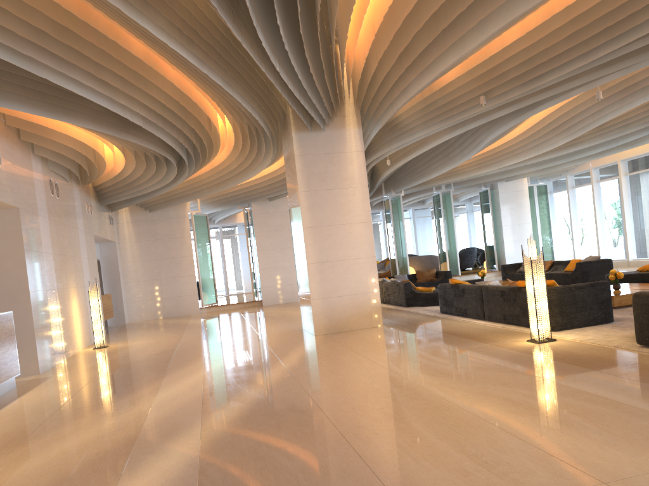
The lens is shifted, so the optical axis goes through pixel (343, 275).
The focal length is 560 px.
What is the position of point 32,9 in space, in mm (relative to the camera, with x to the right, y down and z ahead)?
(-2910, -2486, 5254)

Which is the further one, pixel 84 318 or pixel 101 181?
pixel 101 181

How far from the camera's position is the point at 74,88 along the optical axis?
644 centimetres

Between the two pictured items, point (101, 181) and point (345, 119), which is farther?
point (101, 181)

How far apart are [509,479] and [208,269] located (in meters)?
17.5

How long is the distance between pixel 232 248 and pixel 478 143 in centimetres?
1557

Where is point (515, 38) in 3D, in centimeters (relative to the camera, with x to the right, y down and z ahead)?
(229, -315, 749)

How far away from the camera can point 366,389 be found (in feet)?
17.5

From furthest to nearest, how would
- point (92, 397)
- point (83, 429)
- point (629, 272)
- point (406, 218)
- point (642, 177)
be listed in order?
1. point (406, 218)
2. point (642, 177)
3. point (629, 272)
4. point (92, 397)
5. point (83, 429)

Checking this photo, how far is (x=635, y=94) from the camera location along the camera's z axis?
10216 millimetres

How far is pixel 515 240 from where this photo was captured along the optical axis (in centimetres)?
2126

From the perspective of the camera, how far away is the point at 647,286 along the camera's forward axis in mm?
9548

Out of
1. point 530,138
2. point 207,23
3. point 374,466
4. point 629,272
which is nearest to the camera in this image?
point 374,466

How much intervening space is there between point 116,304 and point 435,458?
1623cm

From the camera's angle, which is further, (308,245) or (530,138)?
(530,138)

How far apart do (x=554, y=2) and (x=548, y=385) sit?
4724mm

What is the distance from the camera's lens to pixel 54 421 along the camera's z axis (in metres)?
5.46

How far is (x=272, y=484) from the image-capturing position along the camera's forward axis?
10.7ft

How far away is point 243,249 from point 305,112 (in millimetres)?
17975

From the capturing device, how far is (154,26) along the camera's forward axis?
519 centimetres

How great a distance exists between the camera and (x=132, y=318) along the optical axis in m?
18.3

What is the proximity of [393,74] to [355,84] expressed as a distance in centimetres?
135

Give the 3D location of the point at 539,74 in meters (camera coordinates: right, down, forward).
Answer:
(2.88, -2.95, 8.26)
